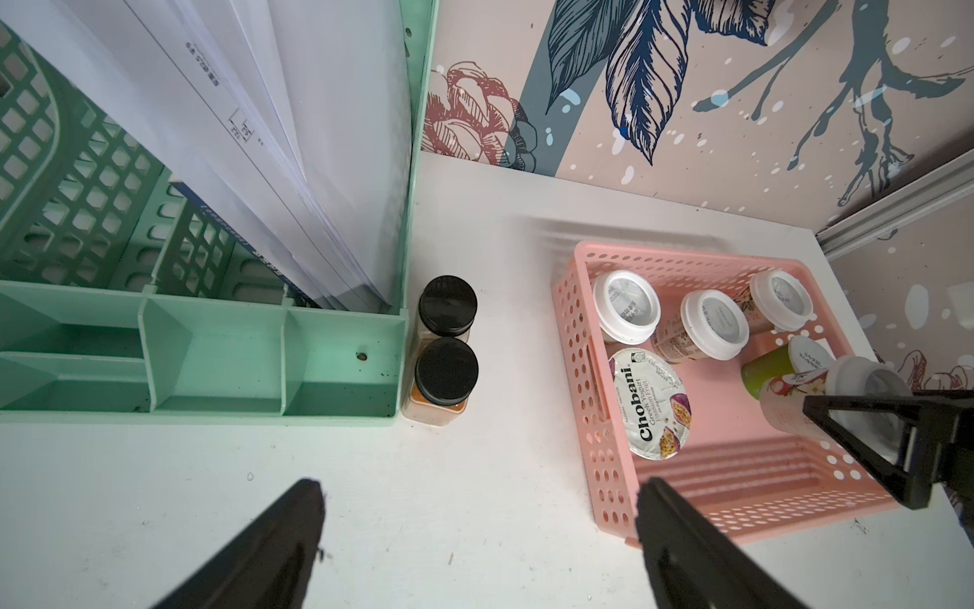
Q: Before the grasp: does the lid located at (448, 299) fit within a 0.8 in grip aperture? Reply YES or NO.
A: NO
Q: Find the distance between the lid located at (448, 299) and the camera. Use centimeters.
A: The lid located at (448, 299) sits about 25.2 cm away.
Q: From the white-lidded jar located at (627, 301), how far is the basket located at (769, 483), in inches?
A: It's about 10.5 in.
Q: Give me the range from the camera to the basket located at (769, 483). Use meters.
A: It's roughly 0.384 m from the lens.
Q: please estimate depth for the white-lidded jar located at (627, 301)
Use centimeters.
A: About 34.0 cm from the camera.
